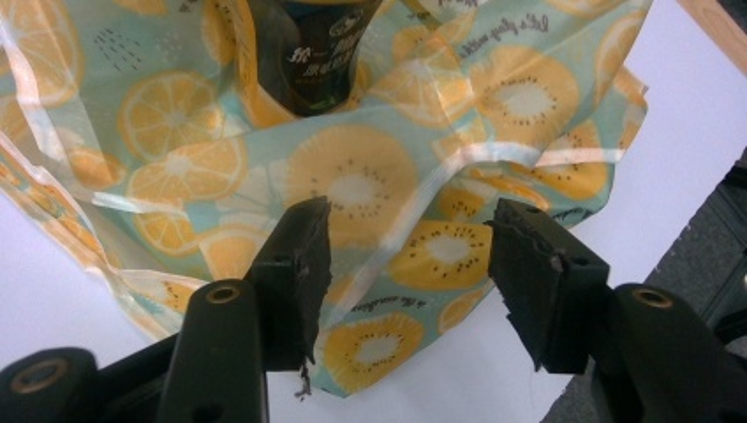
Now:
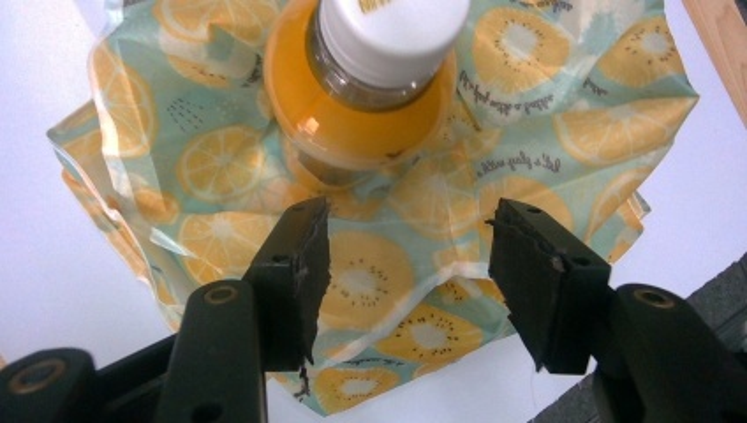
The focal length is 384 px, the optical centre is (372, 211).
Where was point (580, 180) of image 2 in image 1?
[573, 37]
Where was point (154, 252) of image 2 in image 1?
[99, 218]
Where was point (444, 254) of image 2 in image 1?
[446, 143]
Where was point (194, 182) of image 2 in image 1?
[143, 145]
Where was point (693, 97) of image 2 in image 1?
out of view
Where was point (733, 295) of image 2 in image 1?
[726, 253]
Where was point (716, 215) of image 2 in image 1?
[705, 118]
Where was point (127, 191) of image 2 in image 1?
[58, 152]
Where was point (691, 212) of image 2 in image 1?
[680, 118]
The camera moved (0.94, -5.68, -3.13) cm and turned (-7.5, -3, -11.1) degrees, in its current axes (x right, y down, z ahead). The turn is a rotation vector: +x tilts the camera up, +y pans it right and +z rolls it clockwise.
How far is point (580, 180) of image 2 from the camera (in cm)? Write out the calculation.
In image 1: (573, 37)
Lens distortion: small
With the camera's turn undone = (573, 37) rotated by (7.5, 3, 11.1) degrees = (652, 15)
Disparity in y = 15 − 180 = -165 px
Pixels from centre = 15 − 211 = -196 px
Depth = (focal length × move down − pixels from centre × move ahead) / disparity = (384 × (-5.68) − (-196) × (-3.13)) / (-165) = (-2181.12 − 613.48) / (-165) = -2794.6 / (-165) = 16.9 cm
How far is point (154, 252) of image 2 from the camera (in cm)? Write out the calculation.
In image 1: (99, 218)
Lens distortion: small
With the camera's turn undone = (99, 218) rotated by (7.5, 3, 11.1) degrees = (133, 119)
Disparity in y = 119 − 252 = -133 px
Pixels from centre = 119 − 211 = -92 px
Depth = (focal length × move down − pixels from centre × move ahead) / disparity = (384 × (-5.68) − (-92) × (-3.13)) / (-133) = (-2181.12 − 287.96) / (-133) = -2469.08 / (-133) = 18.6 cm
